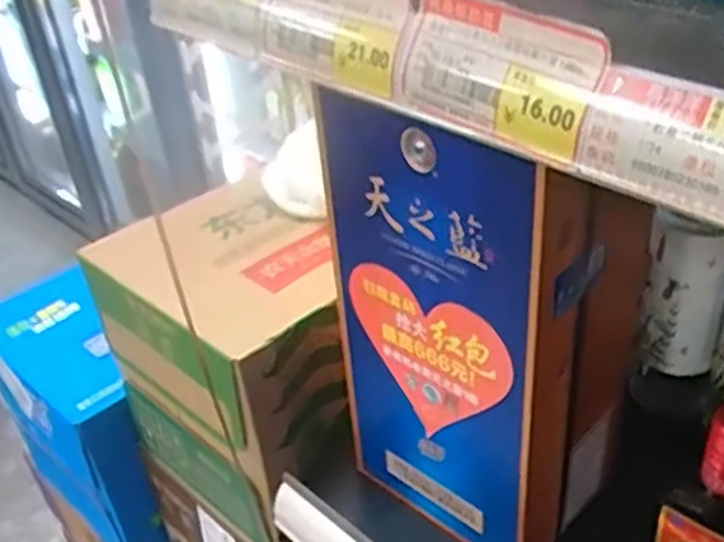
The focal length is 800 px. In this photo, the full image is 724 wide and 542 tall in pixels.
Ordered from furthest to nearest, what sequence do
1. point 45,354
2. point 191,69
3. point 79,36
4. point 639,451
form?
point 79,36, point 45,354, point 639,451, point 191,69

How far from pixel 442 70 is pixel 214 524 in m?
0.53

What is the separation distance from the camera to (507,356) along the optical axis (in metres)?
0.41

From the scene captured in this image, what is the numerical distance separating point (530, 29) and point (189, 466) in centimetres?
51.9

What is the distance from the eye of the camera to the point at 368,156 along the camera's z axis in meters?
0.41

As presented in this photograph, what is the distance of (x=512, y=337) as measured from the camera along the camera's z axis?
1.300ft

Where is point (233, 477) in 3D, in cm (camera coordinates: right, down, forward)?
(-9.7, 15.6, 60.9)

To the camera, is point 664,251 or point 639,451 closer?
point 664,251

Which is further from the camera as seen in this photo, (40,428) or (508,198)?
(40,428)

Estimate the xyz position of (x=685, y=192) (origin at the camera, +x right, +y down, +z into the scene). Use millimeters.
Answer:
(86, -21, 209)

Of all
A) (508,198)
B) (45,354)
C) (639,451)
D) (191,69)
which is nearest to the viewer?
(508,198)

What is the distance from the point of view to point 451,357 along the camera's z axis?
438 mm

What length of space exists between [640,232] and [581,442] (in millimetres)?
133

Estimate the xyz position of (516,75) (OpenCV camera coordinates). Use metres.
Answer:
(0.046, -0.058, 0.240)

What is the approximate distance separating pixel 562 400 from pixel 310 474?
219mm

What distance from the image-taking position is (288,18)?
0.31 m

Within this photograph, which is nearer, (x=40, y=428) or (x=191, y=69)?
(x=191, y=69)

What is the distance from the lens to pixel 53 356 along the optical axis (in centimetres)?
76.1

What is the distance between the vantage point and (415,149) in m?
0.38

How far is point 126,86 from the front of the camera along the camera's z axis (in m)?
2.80

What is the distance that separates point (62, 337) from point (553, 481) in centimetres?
51.7

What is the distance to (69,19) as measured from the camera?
270.3 cm

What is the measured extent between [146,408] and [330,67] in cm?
45.0
